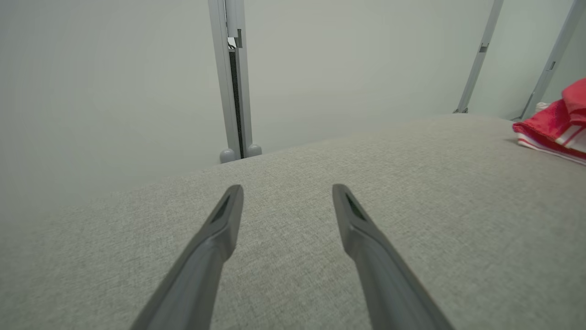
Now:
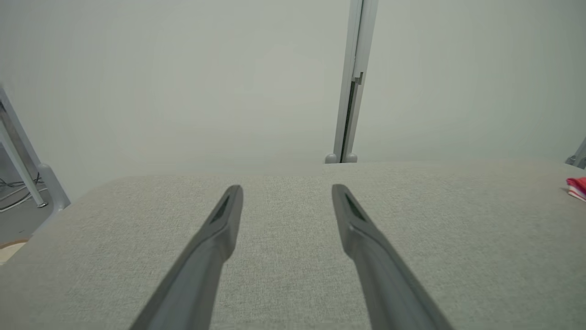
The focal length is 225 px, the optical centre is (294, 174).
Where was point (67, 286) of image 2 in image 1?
out of view
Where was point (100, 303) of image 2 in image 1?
out of view
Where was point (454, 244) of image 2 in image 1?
[483, 313]
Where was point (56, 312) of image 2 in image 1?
out of view
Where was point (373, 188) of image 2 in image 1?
[281, 205]
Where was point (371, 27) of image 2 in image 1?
out of view
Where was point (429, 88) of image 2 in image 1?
[326, 49]
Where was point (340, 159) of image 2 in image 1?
[241, 154]
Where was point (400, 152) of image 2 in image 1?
[310, 133]
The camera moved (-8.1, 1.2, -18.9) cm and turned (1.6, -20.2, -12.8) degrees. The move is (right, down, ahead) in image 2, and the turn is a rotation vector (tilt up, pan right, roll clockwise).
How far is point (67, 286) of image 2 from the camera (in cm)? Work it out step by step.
In image 1: out of view, so can't triangulate
Depth by eye ≈ 21.0 cm
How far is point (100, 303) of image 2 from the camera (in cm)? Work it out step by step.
In image 1: out of view, so can't triangulate
Depth by eye ≈ 19.6 cm
